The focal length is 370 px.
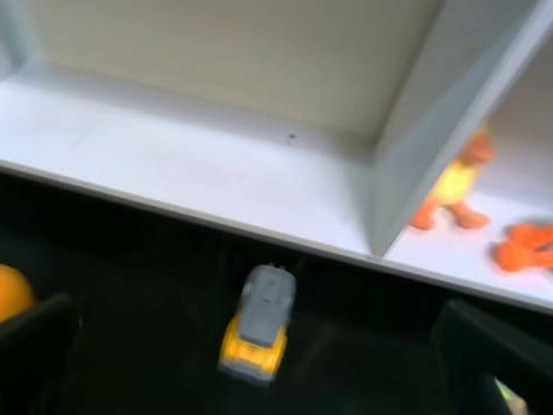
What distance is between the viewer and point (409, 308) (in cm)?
47.9

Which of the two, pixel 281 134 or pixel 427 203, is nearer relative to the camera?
pixel 427 203

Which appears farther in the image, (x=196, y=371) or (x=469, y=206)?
(x=469, y=206)

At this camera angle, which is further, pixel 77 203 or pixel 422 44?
pixel 77 203

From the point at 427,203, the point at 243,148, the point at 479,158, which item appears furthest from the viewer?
the point at 243,148

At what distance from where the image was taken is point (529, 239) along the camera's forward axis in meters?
0.428

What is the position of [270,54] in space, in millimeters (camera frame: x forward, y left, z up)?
(461, 9, 188)

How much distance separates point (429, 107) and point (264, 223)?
0.192 metres

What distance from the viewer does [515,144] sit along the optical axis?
17.27 inches

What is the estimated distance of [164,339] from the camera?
15.39 inches

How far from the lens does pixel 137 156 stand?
0.429 m

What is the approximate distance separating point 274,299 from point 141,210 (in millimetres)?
237

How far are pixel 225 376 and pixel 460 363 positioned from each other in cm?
33.2

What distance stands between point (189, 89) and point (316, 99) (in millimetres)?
175

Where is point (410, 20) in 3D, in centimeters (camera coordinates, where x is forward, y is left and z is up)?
(41.3, -14.1, 19.9)

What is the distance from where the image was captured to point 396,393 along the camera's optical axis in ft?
1.334

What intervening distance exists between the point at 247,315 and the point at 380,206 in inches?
7.28

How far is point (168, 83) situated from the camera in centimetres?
50.9

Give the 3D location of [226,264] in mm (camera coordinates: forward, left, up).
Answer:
(468, 64, -72)

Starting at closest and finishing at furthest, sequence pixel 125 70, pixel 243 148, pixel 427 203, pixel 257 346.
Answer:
pixel 257 346 → pixel 427 203 → pixel 243 148 → pixel 125 70

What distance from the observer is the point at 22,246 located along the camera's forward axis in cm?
42.5

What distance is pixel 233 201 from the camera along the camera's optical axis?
1.355 feet

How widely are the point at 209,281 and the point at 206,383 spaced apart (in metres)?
0.116
